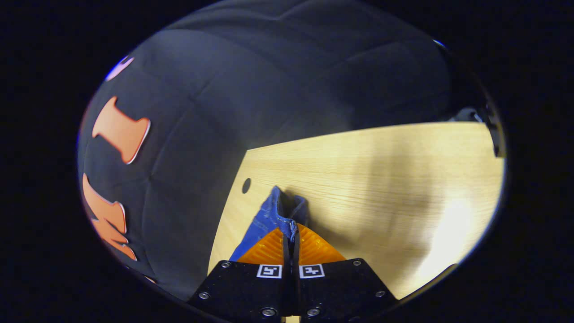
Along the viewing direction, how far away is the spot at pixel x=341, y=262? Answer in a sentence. The spot at pixel x=341, y=262 sits about 2.3 inches away.
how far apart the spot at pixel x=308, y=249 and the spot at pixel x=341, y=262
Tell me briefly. approx 1.2 inches
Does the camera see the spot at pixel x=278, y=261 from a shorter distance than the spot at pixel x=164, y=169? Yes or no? yes
